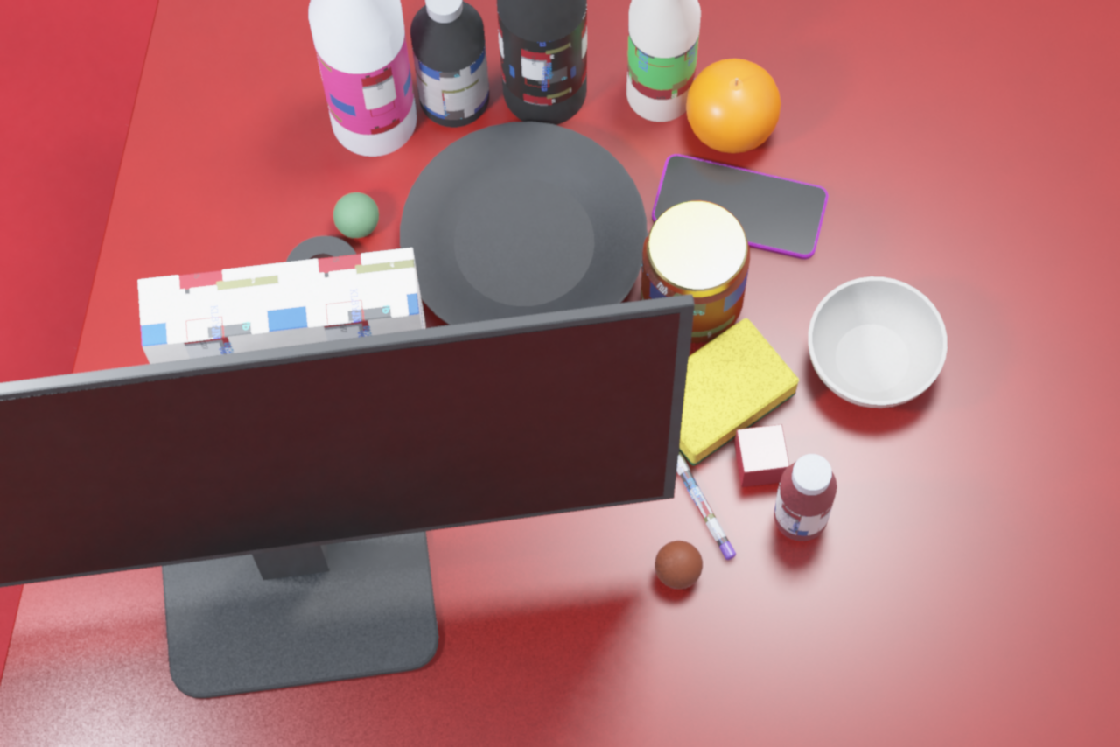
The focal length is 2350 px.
Operator: Which one's nearer, the monitor at x=332, y=477 or the spot at pixel x=908, y=205? Tell me briefly.
Robot: The monitor at x=332, y=477, by the look of it.
Operator: please estimate depth for the spot at pixel x=742, y=116
[m] Tell me briefly.
Robot: 2.02 metres, roughly.
Operator: In this picture, how far from the camera is the ball at x=678, y=564? [m] Tell me briefly.
Robot: It's about 1.90 metres away.
Operator: I wonder if the spot at pixel x=360, y=442 is further away from the camera than the block at x=760, y=455.
Robot: Nope.
Operator: If I'm looking through this camera, how far away is the sponge at x=731, y=389? [m] Tell me briefly.
Robot: Depth: 1.97 metres.
Operator: Do you think the spot at pixel x=676, y=27 or the spot at pixel x=533, y=429 is closer to the camera? Tell me briefly.
Robot: It's the spot at pixel x=533, y=429.
Operator: Checking: how far is the spot at pixel x=710, y=372 from my camera right now? [m] Tell me briefly.
Robot: Its depth is about 1.97 metres.
